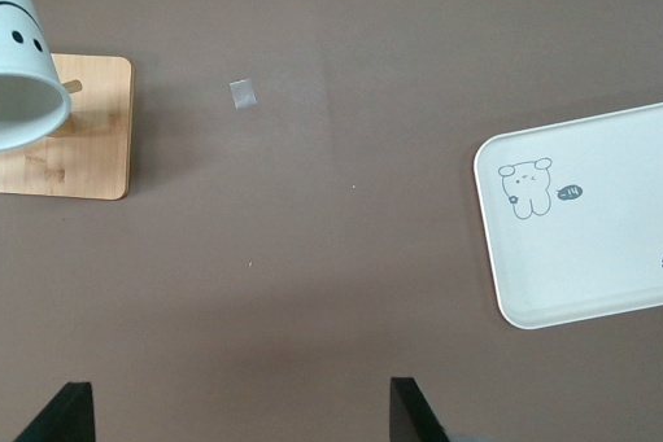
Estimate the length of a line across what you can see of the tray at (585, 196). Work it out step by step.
Actual size ≈ 21.8 cm
Edges: (577, 121), (613, 312)
Size in the image = √((613 - 577)² + (312 - 121)²) = 194 px
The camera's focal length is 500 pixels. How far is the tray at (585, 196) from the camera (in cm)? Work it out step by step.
Distance from the camera = focal length · actual size / size in the image = 500 · 21.8 / 194 = 56.2 cm
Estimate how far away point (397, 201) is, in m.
0.563
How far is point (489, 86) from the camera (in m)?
0.556
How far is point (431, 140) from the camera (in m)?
0.560
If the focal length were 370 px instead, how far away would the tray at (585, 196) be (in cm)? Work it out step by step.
Distance from the camera = focal length · actual size / size in the image = 370 · 21.8 / 194 = 41.6 cm
